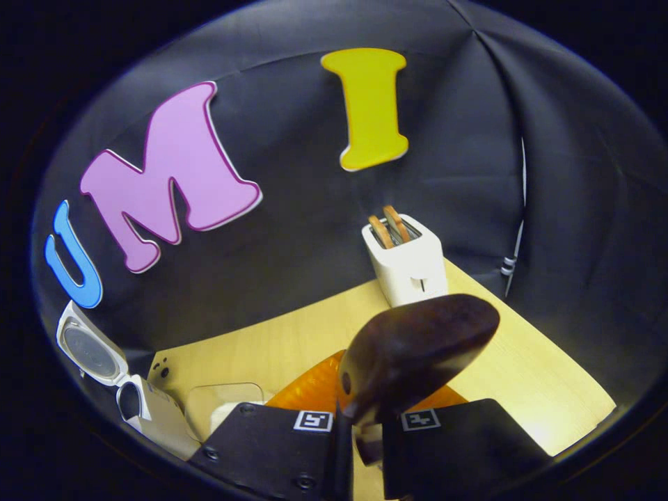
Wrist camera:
### The point at x=361, y=389 closer than 1.4 inches to the lens? Reply YES or NO.
NO

### distance camera the point at x=193, y=124
Answer in a sentence.
The point at x=193, y=124 lies at roughly 9.7 inches from the camera.

### What's the distance between the point at x=361, y=389 and the point at x=534, y=292? Answer in a sentence.
Measured in 3D, the distance from the point at x=361, y=389 to the point at x=534, y=292 is 26.8 inches.

### What's the z-distance of the point at x=534, y=292 from the camera? Answer in a sentence.
The point at x=534, y=292 has a depth from the camera of 17.2 inches.

### which one closer to camera, the point at x=227, y=250 or the point at x=420, y=407? Answer in a sentence.
Between the point at x=227, y=250 and the point at x=420, y=407, the one closer to the camera is the point at x=420, y=407.

### I'd like the distance from the camera to the point at x=228, y=279. Answer in a sentence.
The camera is separated from the point at x=228, y=279 by 18.5 inches.

### Estimate how far from the lens the point at x=332, y=333 is. Answer in a sentence.
From the look of it, the point at x=332, y=333 is 18.4 inches from the camera.

